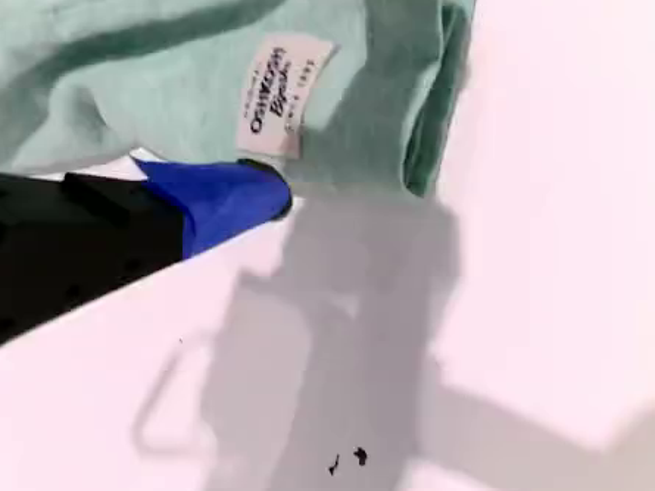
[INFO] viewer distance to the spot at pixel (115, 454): 7 inches.
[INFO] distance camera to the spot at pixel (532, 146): 5 inches.
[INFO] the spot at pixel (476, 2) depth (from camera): 5 inches.
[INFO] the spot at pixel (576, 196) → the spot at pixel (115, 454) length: 6 inches.
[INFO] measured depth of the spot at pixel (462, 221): 5 inches.
